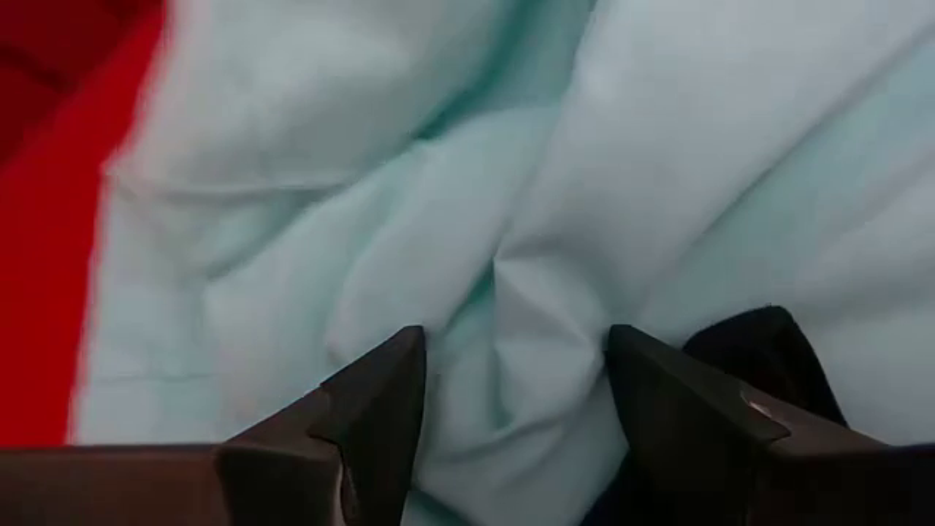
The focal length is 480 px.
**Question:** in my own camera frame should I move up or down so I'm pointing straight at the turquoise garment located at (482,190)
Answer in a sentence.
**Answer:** To point straight at the turquoise garment located at (482,190), the robot's hand shifts in its camera picture up.

